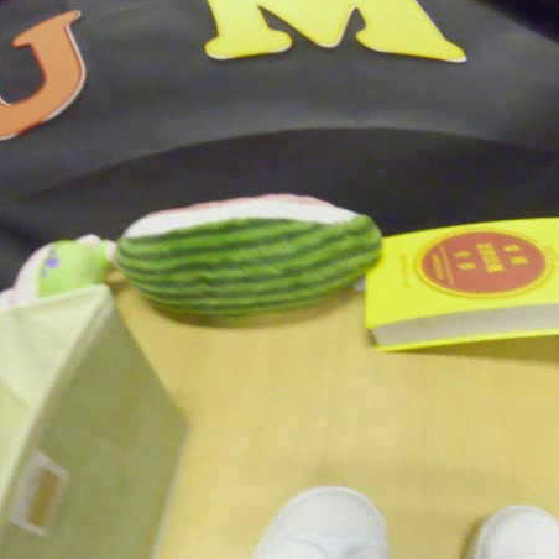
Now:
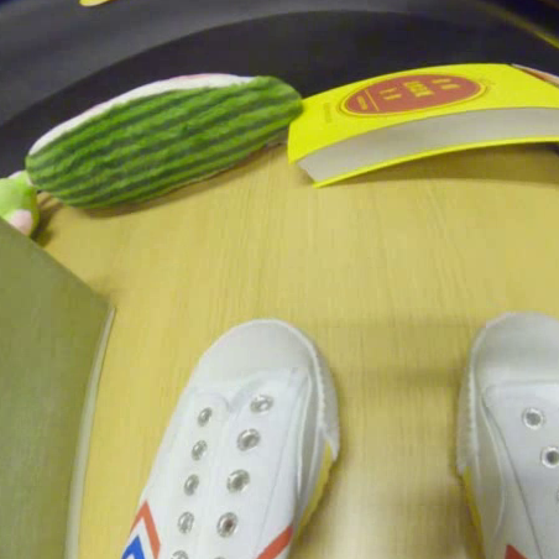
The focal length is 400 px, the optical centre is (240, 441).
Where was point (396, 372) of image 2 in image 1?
[422, 530]
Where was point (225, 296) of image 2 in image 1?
[297, 443]
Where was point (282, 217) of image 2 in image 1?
[349, 375]
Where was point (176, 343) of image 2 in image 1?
[250, 477]
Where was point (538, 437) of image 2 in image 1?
out of view
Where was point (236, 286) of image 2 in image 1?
[307, 436]
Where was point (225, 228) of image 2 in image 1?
[299, 374]
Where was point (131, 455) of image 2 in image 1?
out of view
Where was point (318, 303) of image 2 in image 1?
[372, 466]
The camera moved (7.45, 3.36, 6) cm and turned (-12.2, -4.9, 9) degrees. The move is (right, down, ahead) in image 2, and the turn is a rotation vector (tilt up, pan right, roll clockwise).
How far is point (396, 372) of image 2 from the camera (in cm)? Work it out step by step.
Match in image 1: (422, 530)
Lens distortion: too large to triangulate
Depth by eye: about 18.1 cm
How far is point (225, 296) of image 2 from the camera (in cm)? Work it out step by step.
Match in image 1: (297, 443)
Lens distortion: too large to triangulate
Depth by eye: about 23.6 cm
